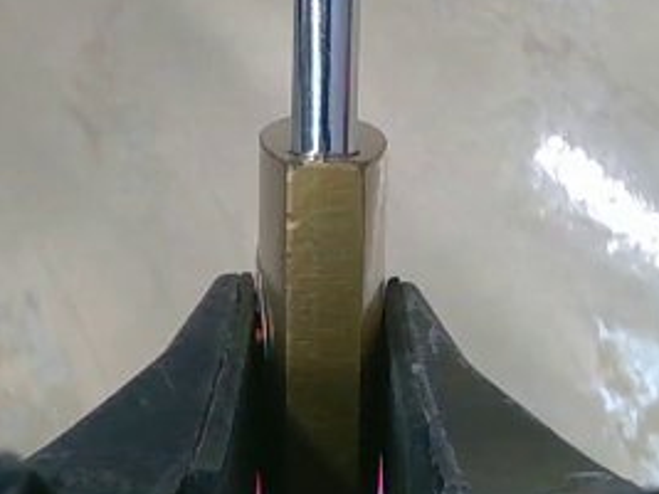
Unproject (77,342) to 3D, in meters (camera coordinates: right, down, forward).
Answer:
(-0.121, 0.045, 0.471)

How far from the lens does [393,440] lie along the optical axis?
3.41 inches

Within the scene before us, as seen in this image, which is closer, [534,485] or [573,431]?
[534,485]

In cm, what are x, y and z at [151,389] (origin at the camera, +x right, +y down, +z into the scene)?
(-1.8, 1.4, 10.0)

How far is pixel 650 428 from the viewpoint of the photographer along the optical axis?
335 mm

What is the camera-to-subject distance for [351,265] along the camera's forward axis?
10.6 cm

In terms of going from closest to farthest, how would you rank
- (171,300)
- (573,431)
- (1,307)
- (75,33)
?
(573,431) → (171,300) → (1,307) → (75,33)

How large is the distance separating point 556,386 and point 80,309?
0.780 ft

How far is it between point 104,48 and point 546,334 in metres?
0.293

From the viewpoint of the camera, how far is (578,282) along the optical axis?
0.361 meters

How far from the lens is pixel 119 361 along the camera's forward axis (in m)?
0.454

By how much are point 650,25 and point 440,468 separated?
33.4cm

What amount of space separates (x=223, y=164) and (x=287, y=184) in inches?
14.12

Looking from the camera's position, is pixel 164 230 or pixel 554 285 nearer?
pixel 554 285

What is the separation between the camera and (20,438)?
1.546 feet

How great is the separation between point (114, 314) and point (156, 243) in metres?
0.039

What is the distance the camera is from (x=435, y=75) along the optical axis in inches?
16.39

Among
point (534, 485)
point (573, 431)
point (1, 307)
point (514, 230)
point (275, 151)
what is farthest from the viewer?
point (1, 307)

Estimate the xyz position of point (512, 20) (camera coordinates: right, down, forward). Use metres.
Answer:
(0.077, -0.095, 0.405)

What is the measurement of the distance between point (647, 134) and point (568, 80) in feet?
0.133

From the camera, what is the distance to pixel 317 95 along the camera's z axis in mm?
108

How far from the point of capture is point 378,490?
0.379ft

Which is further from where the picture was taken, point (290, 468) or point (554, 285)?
point (554, 285)
